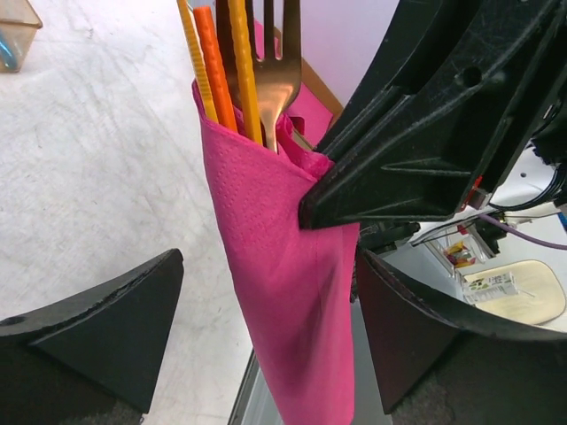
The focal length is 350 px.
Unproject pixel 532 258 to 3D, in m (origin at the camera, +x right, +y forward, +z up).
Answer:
(1.567, 2.148, -0.265)

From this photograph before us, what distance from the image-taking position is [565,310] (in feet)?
6.438

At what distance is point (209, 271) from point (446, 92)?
316 millimetres

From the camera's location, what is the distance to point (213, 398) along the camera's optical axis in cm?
33.0

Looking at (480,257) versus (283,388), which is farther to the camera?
(480,257)

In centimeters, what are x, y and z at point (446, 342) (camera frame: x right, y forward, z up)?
(3.2, 6.8, -2.5)

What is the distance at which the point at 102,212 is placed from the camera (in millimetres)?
330

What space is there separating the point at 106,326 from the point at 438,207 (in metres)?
0.144

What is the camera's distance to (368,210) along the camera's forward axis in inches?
5.76

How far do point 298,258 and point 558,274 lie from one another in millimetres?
2569

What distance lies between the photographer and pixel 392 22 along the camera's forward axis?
0.149 metres

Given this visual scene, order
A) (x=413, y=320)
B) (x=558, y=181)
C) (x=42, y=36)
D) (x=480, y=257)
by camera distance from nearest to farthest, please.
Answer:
(x=413, y=320), (x=42, y=36), (x=558, y=181), (x=480, y=257)

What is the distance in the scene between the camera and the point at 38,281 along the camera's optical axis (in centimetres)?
27.2

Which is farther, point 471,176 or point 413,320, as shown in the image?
point 471,176

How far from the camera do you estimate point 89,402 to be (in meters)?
0.077

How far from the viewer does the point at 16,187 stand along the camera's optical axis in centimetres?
28.8

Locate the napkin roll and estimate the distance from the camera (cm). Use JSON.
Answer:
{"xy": [292, 302], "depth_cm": 13.5}

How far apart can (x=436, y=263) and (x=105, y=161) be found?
2.519 ft
